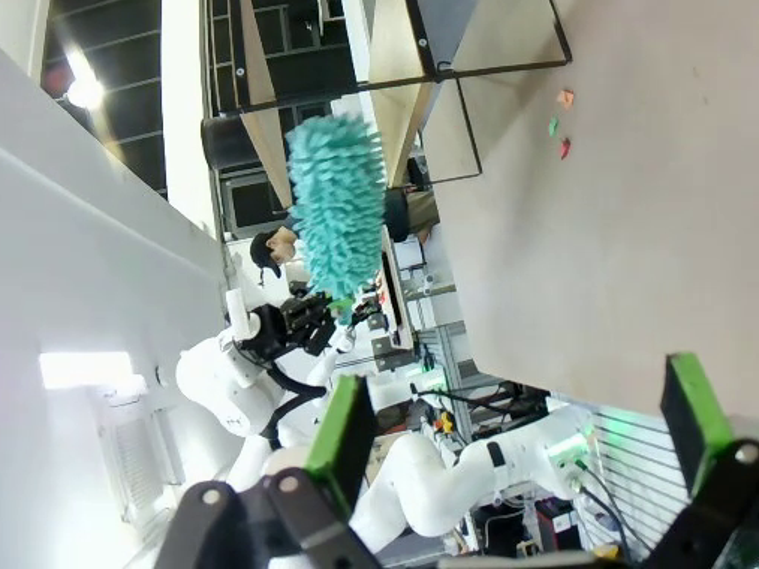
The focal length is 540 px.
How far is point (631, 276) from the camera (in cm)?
51.2
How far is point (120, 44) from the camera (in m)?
4.704
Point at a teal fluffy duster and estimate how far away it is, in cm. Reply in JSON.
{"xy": [336, 163], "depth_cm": 55.4}
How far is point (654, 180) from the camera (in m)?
0.442
